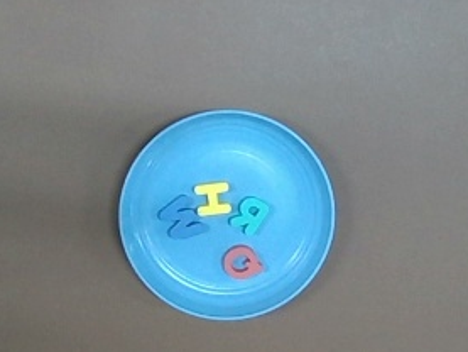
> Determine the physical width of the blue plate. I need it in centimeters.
19.8 cm
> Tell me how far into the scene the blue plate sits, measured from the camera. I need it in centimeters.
61.9 cm
